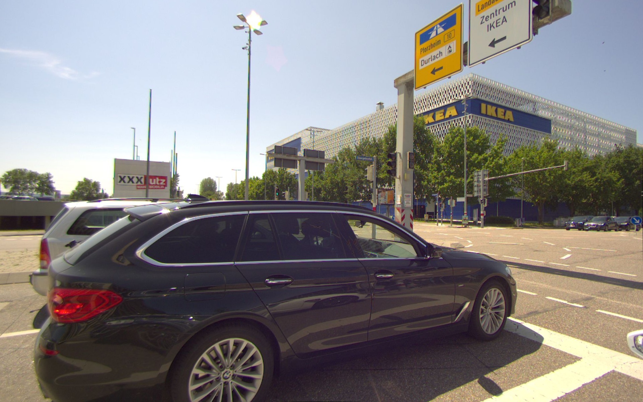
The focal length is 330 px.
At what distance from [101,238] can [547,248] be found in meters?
14.0

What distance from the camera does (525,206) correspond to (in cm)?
7775

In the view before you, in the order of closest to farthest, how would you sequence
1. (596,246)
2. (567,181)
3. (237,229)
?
(237,229)
(596,246)
(567,181)

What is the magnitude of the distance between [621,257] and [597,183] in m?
58.5

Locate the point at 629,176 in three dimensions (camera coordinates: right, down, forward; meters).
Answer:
(61.59, -5.32, 66.50)

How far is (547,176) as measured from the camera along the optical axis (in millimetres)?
48510

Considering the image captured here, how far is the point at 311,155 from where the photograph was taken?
2871 cm

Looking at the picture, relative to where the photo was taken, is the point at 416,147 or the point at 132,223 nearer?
the point at 132,223

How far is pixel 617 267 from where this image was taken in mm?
8060

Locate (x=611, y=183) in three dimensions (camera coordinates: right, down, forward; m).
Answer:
(48.79, -3.21, 56.02)

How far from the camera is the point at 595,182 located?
182 feet

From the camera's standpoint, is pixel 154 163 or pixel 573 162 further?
pixel 573 162

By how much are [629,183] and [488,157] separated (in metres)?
40.7

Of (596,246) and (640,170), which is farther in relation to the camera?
(640,170)

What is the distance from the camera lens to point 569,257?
972cm

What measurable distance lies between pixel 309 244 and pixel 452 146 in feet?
176

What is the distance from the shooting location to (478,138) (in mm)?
51885

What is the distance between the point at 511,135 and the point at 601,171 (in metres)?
20.9

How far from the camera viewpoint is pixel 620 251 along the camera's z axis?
11.5 meters

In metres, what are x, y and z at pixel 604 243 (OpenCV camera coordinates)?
(12.12, 1.64, 14.22)

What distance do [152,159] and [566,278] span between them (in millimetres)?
35434

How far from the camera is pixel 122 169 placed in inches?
1277

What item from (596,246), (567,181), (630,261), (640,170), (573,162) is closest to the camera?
(630,261)
